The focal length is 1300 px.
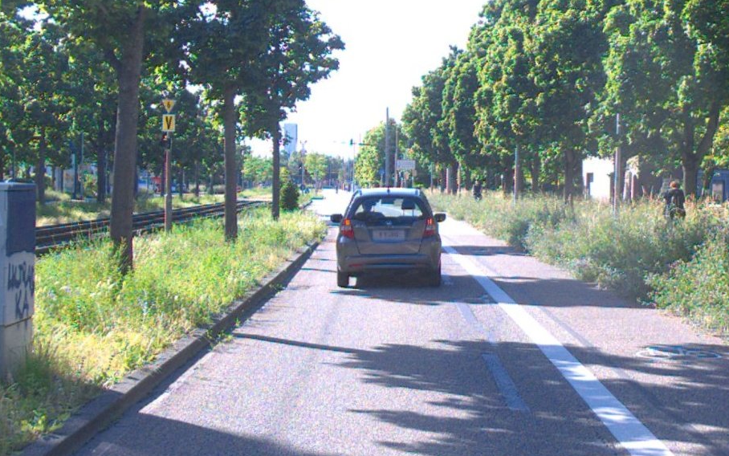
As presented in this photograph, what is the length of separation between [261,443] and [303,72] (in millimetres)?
31995

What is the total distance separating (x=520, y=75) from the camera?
165ft

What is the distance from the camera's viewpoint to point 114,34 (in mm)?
14979

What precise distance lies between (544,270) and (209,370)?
46.7 ft

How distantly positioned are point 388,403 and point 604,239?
1478 cm

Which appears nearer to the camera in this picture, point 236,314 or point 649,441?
point 649,441

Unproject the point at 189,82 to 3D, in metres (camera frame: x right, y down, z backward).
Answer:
(-3.52, -2.79, -26.28)

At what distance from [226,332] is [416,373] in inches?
138

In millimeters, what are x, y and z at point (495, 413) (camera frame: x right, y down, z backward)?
(917, 1227, -9038)

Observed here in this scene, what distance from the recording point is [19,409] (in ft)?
27.5

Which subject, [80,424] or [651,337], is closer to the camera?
[80,424]

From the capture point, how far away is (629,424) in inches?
339

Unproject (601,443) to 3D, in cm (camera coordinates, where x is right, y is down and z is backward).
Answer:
(148, 128, -808)

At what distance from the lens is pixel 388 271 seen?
1967 centimetres

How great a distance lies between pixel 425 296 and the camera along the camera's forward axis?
1901 cm

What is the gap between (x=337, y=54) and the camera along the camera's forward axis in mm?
40938

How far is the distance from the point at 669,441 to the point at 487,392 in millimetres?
2143

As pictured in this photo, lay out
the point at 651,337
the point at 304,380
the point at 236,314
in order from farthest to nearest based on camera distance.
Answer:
1. the point at 236,314
2. the point at 651,337
3. the point at 304,380

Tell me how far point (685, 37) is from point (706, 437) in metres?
20.3

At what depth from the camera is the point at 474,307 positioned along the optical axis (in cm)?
1723

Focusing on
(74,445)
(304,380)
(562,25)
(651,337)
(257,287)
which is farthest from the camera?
(562,25)

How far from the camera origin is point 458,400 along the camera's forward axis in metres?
9.64

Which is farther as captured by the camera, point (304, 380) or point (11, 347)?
point (304, 380)
